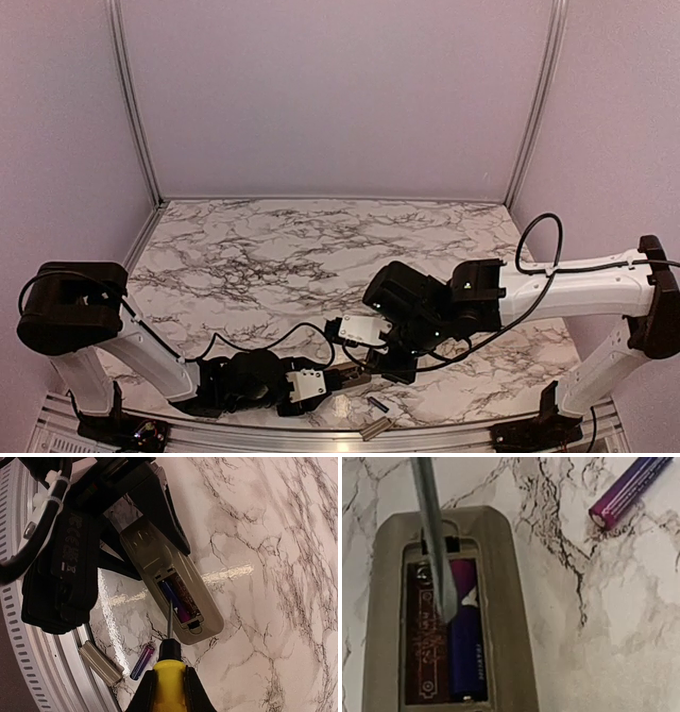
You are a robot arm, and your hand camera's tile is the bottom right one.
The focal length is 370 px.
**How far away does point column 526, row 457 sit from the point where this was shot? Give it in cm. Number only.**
15.5

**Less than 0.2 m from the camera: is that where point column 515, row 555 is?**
yes

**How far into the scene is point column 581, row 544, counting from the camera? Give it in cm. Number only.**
12.9

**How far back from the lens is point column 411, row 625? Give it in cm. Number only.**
10.1

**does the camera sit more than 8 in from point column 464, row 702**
no

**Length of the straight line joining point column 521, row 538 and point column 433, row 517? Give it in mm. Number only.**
70

